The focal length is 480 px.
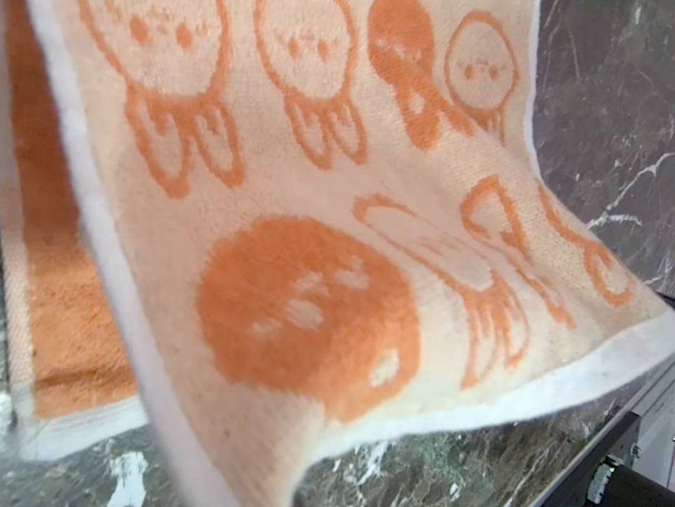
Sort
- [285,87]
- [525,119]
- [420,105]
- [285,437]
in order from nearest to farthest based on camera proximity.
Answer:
[285,437] < [285,87] < [420,105] < [525,119]

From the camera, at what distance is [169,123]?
122mm

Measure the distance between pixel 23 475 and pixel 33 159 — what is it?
9.1 cm

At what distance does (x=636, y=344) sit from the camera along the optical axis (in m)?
0.208

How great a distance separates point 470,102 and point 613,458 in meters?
0.438

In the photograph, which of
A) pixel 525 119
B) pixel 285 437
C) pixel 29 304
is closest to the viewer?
pixel 285 437

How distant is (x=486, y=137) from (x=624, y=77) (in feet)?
0.768

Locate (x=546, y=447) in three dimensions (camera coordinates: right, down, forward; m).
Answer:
(0.164, 0.145, 0.450)

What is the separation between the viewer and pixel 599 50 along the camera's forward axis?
1.122ft

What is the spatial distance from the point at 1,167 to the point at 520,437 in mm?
394

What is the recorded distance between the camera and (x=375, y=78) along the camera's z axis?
180 millimetres

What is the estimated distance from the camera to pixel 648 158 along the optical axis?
17.99 inches

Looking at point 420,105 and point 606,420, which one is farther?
point 606,420

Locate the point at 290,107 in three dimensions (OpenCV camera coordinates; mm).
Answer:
(-16, -45, 153)

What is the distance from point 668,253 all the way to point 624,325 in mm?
429

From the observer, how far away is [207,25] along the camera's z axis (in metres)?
0.130

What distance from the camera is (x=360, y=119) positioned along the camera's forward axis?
6.84 inches

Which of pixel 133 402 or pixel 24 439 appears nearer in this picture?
pixel 24 439

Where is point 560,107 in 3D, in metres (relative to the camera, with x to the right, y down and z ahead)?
(0.135, -0.087, 0.323)

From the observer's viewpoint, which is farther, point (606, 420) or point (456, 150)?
point (606, 420)

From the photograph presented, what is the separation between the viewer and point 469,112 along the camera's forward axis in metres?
0.231

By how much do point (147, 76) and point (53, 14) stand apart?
2.6 centimetres

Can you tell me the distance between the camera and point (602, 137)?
0.378 m
